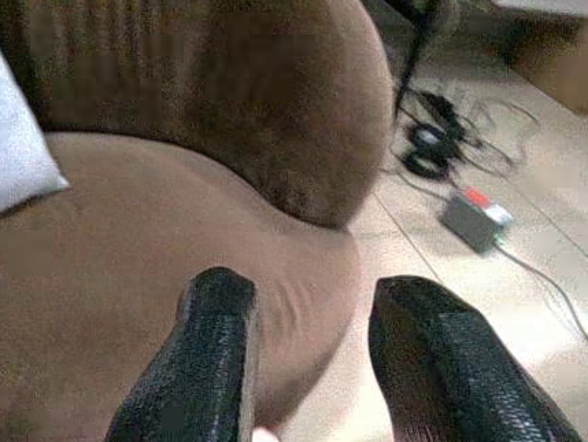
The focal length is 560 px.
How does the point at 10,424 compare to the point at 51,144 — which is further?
the point at 51,144

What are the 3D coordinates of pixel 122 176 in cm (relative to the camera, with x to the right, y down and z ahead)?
(-23.2, -5.9, 74.6)

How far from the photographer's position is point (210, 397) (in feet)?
0.204

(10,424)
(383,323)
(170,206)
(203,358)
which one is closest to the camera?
(203,358)

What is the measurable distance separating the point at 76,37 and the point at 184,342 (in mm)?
804

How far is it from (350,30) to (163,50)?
270 millimetres

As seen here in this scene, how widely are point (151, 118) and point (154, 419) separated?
32.84 inches

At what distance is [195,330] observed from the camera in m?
0.073

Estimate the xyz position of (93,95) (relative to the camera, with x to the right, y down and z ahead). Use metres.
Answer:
(-0.294, -0.183, 0.812)

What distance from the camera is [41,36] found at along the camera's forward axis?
0.754 m

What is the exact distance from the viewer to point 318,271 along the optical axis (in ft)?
2.365

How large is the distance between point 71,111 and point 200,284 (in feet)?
2.649

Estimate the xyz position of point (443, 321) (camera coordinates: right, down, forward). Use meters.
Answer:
(0.020, 0.014, 0.076)

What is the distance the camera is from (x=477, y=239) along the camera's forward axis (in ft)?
4.631

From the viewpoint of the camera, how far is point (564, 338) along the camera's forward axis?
1.239 metres

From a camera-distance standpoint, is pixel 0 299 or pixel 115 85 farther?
pixel 115 85

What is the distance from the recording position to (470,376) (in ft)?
0.214

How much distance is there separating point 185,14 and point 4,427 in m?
0.582

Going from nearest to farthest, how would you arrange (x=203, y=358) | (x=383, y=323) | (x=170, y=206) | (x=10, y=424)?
(x=203, y=358)
(x=383, y=323)
(x=10, y=424)
(x=170, y=206)

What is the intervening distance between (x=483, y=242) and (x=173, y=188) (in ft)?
3.000

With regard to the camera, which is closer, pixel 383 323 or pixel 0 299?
pixel 383 323

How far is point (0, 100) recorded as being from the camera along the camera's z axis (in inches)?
23.46

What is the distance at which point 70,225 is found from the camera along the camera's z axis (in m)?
0.637
